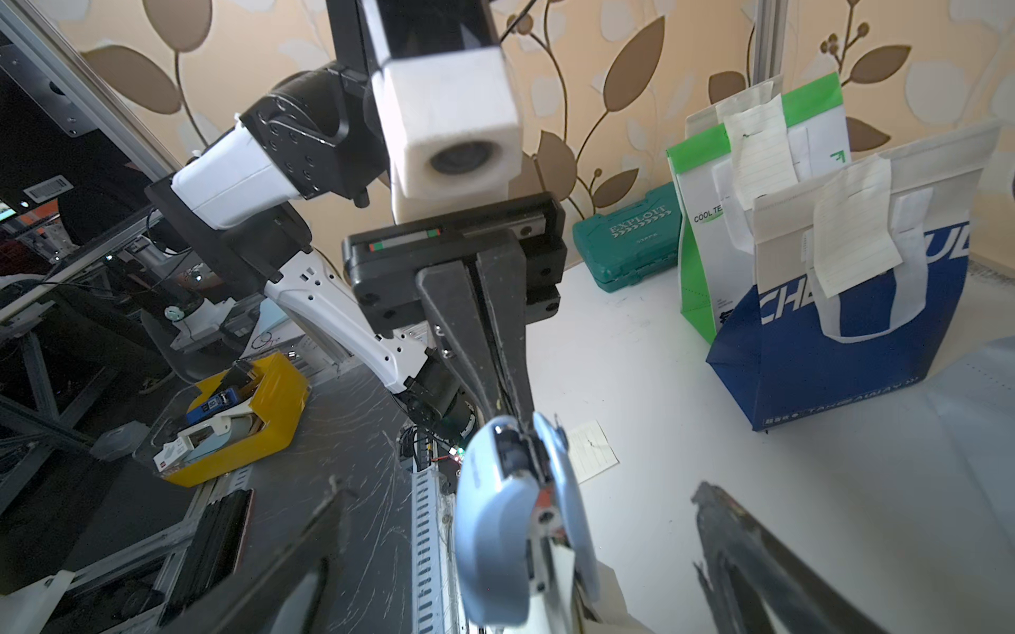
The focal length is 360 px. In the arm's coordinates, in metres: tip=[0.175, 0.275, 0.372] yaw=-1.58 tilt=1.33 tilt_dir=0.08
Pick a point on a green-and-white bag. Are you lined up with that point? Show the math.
Green-and-white bag: at (717, 241)
Where the gripper would land if lowered straight down: (518, 512)
Gap right in the picture: about 0.186 m
Gap up in the picture: about 0.344 m
Picture right, in the arm's axes = (cos(yaw), sin(yaw)) = (cos(-1.58), sin(-1.58)) = (-0.009, -1.000)
Picture up, in the arm's axes = (-sin(yaw), cos(yaw)) = (1.000, -0.009)
Move = gap right * picture right + gap up * picture up = 0.186 * (-0.009, -1.000) + 0.344 * (1.000, -0.009) = (0.342, -0.189) m
Goal = tip + move = (0.175, 0.275) + (0.342, -0.189) = (0.517, 0.086) m
Distance to move = sqrt(0.342^2 + (-0.189)^2) = 0.391 m
Lined up (within 0.02 m)? 0.391 >= 0.02, so no
